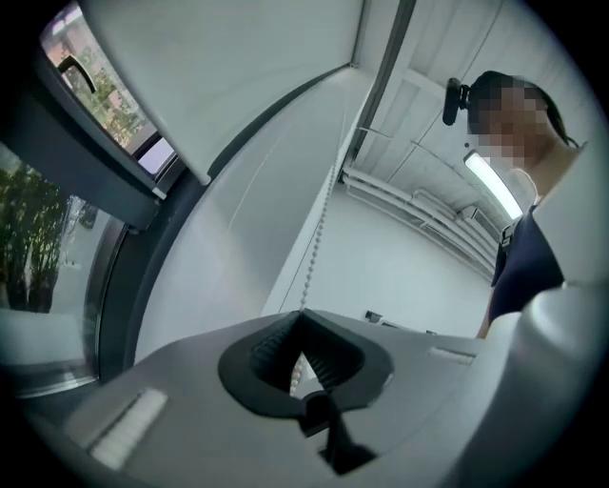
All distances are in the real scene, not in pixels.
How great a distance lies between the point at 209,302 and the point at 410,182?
2.48 meters

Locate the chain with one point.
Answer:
(324, 220)

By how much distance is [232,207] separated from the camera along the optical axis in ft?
0.86

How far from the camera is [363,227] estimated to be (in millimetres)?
1941

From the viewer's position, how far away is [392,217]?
2008 millimetres

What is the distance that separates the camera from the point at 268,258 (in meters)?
0.24

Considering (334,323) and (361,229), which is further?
(361,229)

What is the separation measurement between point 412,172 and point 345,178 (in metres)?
0.95

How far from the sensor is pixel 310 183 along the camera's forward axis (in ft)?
0.91

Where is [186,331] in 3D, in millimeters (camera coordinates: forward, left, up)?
(198, 209, -165)

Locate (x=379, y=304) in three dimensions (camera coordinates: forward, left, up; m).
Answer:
(1.673, -1.040, -0.830)

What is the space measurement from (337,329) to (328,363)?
0.03 metres

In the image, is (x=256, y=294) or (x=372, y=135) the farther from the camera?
(x=372, y=135)

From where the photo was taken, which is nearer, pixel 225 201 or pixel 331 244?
pixel 225 201

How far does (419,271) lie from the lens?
1802mm

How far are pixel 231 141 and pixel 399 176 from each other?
2248 millimetres

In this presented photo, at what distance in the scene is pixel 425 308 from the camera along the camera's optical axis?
1.66 metres

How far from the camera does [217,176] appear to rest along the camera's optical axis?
0.28 metres
